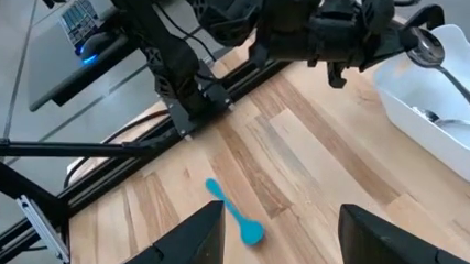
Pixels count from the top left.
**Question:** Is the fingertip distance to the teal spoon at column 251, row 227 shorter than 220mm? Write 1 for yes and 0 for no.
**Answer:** 0

